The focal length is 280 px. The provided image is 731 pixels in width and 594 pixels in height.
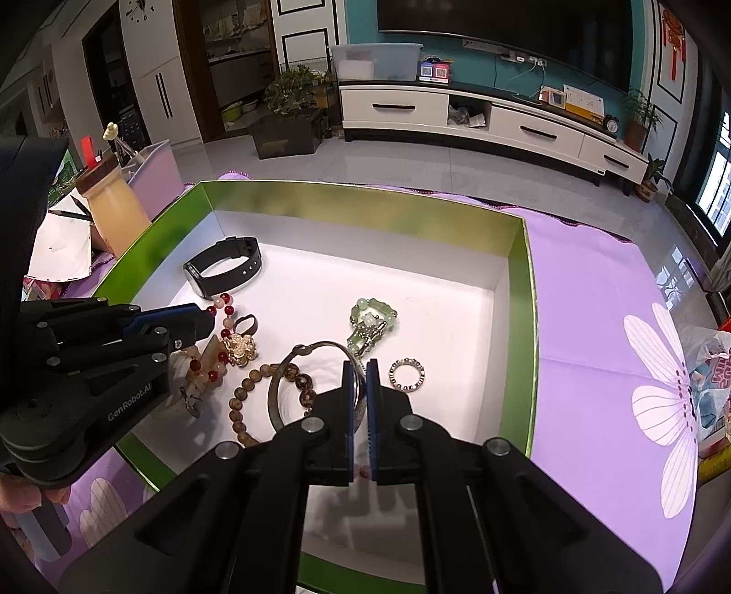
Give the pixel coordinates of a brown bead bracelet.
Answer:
(244, 397)

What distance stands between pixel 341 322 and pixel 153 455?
17.3 cm

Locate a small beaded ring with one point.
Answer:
(406, 374)

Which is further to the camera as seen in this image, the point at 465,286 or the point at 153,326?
the point at 465,286

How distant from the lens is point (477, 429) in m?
0.14

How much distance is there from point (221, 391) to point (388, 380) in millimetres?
114

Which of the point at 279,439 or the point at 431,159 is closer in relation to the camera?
the point at 279,439

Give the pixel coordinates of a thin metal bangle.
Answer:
[292, 360]

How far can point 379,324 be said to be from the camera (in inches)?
7.31

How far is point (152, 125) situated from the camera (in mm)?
1860

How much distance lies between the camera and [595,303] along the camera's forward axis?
0.642 ft

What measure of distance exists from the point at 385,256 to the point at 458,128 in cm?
151.7

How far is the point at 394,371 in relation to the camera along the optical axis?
0.574ft

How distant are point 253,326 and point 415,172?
4.185 ft

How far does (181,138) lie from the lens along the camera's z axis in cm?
199.3

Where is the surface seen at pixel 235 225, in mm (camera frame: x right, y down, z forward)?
(-126, -71, 254)

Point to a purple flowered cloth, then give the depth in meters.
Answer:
[594, 320], 0.186 meters

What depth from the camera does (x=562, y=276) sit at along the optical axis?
0.720ft

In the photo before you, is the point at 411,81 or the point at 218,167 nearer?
the point at 411,81

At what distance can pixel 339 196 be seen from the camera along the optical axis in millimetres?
193

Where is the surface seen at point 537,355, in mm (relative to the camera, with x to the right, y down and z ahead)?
(71, 23, 96)
